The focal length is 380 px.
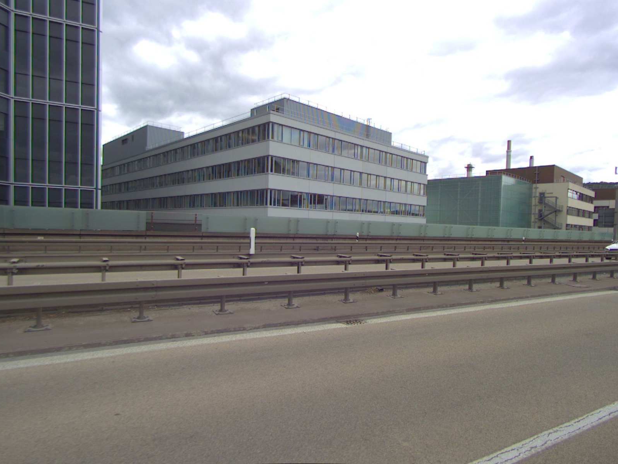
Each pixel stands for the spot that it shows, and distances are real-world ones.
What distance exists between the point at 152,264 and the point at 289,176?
38957 millimetres

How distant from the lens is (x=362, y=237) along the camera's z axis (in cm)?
2779

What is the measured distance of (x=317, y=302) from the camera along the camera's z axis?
24.6 feet

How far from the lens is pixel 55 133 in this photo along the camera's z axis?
4060 centimetres

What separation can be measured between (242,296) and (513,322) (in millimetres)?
4939

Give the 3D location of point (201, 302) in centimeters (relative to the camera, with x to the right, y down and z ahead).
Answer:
(-203, 128, 718)

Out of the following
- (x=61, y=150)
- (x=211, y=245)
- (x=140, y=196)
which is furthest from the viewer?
(x=140, y=196)

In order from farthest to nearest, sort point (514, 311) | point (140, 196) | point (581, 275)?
point (140, 196)
point (581, 275)
point (514, 311)

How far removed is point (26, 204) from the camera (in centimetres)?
1756

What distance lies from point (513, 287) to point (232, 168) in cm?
4236

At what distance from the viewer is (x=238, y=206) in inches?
1875

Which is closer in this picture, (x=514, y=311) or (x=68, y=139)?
(x=514, y=311)

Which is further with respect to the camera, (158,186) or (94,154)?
(158,186)

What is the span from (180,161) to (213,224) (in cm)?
4087

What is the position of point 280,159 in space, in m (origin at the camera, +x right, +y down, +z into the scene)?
(-3.37, -8.16, 44.88)

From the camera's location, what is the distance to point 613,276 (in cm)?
1349

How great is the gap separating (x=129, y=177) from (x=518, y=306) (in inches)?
3112

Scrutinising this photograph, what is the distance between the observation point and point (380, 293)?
8.65 meters

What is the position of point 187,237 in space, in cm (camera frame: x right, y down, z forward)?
(-688, 28, 2142)

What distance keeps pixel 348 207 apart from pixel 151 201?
3672cm

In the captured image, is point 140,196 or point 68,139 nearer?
point 68,139

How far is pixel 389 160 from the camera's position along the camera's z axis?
60.3 m

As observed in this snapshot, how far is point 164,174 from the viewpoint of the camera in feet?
210
